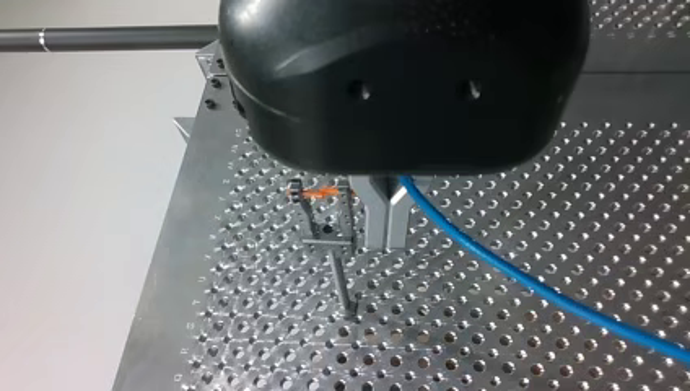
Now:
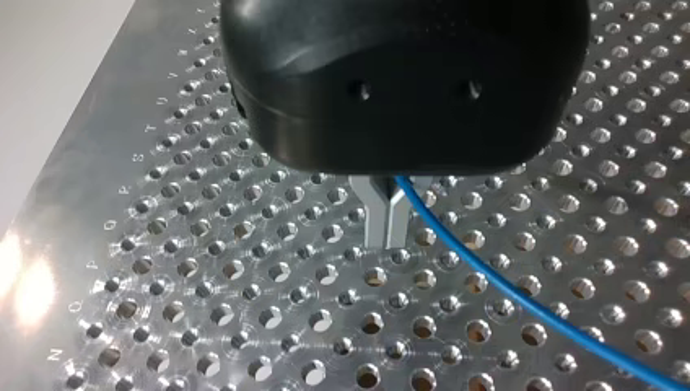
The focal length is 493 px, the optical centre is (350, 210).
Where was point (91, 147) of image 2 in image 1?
[159, 316]
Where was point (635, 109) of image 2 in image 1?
[499, 293]
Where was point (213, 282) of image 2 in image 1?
out of view
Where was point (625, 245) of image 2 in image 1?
out of view
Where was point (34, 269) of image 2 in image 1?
out of view
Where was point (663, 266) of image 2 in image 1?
out of view
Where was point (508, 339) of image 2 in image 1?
out of view
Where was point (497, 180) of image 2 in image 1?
[411, 345]
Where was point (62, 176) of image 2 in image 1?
[143, 339]
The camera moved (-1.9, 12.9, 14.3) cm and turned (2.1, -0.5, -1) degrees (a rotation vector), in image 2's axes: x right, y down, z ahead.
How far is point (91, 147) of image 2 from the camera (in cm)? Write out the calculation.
Same point in image 1: (159, 316)
Lens distortion: small
Without the rotation = (159, 316) rotated by (-2.1, 0.5, 1) degrees = (160, 331)
Disparity in y = 331 - 147 = 184 px
Pixels from centre = 331 - 210 = 121 px
Depth = (focal length * move down - pixels from centre * move ahead) / disparity = (493 * 12.9 - 121 * 14.3) / 184 = (6359.7 - 1730.3) / 184 = 4629.4 / 184 = 25.2 cm
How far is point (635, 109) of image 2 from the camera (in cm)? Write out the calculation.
Same point in image 1: (499, 293)
Lens distortion: small
Without the rotation = (499, 293) rotated by (-2.1, 0.5, 1) degrees = (503, 315)
Disparity in y = 315 - 109 = 206 px
Pixels from centre = 315 - 210 = 105 px
Depth = (focal length * move down - pixels from centre * move ahead) / disparity = (493 * 12.9 - 105 * 14.3) / 206 = (6359.7 - 1501.5) / 206 = 4858.2 / 206 = 23.6 cm
